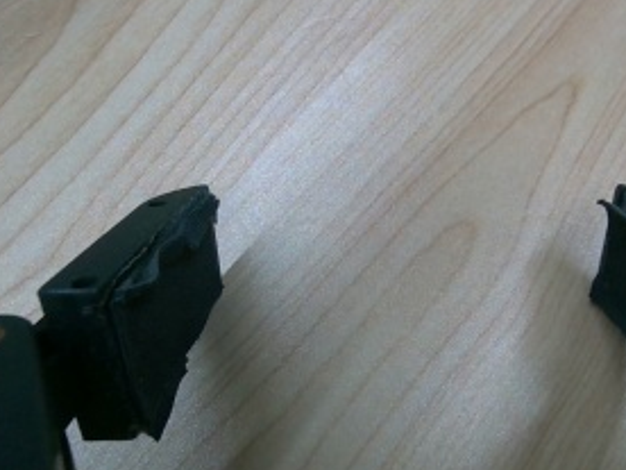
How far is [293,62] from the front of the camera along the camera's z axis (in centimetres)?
12.7

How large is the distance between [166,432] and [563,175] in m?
0.097

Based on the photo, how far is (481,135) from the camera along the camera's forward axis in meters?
0.112

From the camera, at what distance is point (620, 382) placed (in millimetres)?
87

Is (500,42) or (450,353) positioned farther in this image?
(500,42)

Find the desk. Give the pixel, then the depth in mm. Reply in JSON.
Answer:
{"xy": [384, 128], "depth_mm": 116}

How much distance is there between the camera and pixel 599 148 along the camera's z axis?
107 mm

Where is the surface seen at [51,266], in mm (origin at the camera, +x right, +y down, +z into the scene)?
(-54, 7, 111)

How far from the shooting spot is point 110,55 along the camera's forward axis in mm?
134

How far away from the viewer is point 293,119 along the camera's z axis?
0.120 metres

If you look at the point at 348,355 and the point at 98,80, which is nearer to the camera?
the point at 348,355

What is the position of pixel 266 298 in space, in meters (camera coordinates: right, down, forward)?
(-0.009, 0.013, 0.102)

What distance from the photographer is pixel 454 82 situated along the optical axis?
119 mm

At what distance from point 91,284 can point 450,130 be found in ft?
0.271

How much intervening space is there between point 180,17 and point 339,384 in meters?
0.105

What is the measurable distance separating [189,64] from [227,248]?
5.3 centimetres

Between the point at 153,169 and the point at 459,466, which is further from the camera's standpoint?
the point at 153,169

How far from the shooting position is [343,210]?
0.108 m
